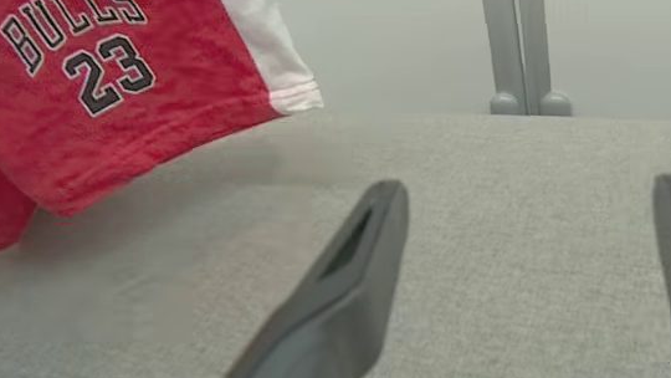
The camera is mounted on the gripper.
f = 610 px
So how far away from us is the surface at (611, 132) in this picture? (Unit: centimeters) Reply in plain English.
The distance between the lens and the surface at (611, 132) is 38.1 cm.
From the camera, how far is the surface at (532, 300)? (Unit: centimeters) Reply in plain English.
From the lens, the surface at (532, 300) is about 26.5 cm away.
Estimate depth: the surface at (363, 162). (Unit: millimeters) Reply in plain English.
The depth of the surface at (363, 162) is 417 mm.
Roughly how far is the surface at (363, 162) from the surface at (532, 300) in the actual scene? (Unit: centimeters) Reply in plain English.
The segment joining the surface at (363, 162) and the surface at (532, 300) has a length of 17.9 cm.
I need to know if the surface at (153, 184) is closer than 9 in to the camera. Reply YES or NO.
NO
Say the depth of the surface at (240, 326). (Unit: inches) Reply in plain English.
From the viewpoint of this photo, the surface at (240, 326) is 12.2 in away.
